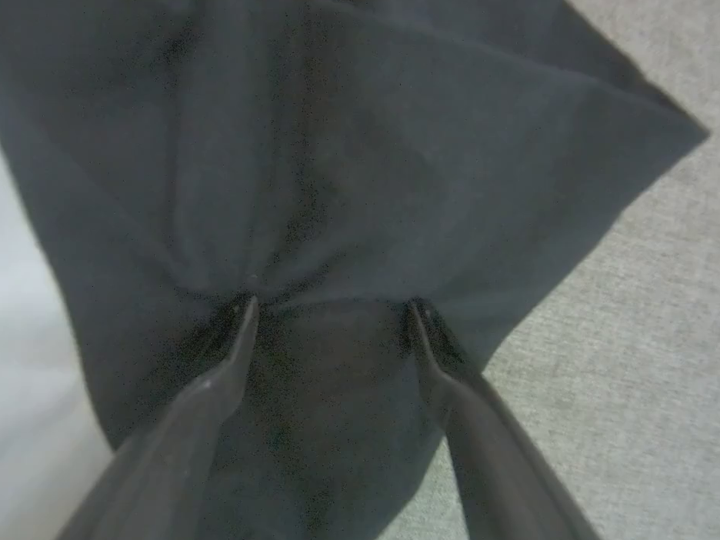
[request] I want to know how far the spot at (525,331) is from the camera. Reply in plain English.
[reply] The spot at (525,331) sits about 107 mm away.
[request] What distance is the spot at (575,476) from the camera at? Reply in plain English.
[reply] About 115 mm from the camera.
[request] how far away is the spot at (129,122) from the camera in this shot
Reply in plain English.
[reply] I'd estimate 91 mm.
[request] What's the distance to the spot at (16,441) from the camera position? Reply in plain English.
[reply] It's 86 mm away.
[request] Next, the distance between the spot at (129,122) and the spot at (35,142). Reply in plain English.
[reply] Straight line: 24 mm.
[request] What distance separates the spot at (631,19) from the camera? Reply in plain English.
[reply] The depth is 106 mm.
